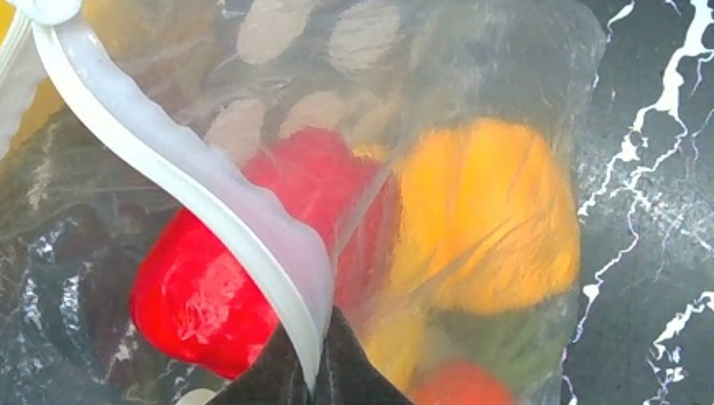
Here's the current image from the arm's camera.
At what distance from the camera does pixel x=624, y=79 appear? Measure in m. 0.352 m.
what is distance of pixel x=625, y=292 to the camera
Measure in m. 0.345 m.
Say the depth of pixel x=698, y=119. Measure in m. 0.343 m.
